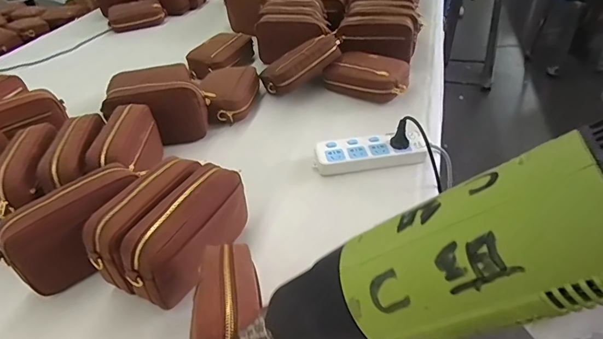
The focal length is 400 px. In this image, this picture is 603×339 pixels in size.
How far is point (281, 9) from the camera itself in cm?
103.2

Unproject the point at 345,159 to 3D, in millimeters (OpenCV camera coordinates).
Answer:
(77, -18, 709)

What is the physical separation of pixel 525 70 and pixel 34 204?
2.268m

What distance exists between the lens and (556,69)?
2.116 metres

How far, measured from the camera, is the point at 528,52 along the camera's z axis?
2284 mm

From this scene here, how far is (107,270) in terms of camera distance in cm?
50.5

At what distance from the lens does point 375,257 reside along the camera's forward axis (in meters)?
0.211

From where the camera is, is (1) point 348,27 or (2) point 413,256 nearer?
(2) point 413,256

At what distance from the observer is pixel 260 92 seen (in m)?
0.951

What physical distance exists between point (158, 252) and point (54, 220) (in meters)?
0.160

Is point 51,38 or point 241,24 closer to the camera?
point 241,24

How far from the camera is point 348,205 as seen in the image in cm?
68.8

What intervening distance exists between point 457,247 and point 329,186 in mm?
522

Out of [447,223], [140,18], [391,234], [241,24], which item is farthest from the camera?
[140,18]

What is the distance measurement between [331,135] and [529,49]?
6.370 feet

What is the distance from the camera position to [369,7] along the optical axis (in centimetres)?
100.1

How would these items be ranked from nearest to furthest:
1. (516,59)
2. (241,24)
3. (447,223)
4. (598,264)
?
(598,264) → (447,223) → (241,24) → (516,59)

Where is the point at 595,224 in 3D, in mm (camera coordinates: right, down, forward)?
(109, 21, 149)

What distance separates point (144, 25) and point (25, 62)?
38.7cm

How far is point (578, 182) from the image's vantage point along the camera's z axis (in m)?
0.154

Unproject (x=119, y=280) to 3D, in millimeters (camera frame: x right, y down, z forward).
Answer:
(-235, 144, 517)

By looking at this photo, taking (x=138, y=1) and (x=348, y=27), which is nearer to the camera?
(x=348, y=27)
